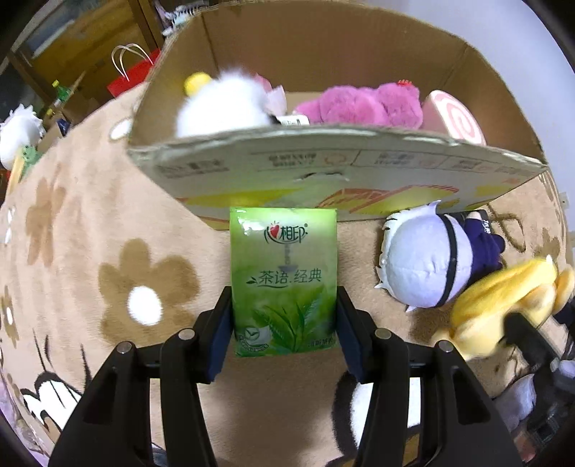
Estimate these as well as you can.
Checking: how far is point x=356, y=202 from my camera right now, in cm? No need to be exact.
12 centimeters
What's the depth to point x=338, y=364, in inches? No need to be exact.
6 inches
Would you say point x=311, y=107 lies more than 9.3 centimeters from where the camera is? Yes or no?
Yes
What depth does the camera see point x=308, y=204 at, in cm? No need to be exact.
12 centimeters
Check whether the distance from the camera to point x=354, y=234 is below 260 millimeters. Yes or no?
Yes
